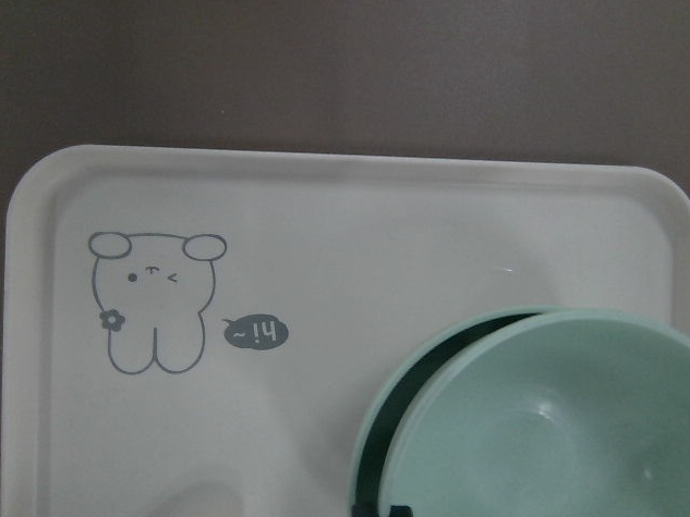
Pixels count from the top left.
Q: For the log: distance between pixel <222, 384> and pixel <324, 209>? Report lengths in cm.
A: around 9.2cm
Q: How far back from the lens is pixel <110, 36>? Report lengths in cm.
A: around 22.8cm
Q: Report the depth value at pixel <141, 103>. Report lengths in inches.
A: around 9.0in
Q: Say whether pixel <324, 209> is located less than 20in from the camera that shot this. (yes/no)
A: yes
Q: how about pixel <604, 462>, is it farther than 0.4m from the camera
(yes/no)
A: no
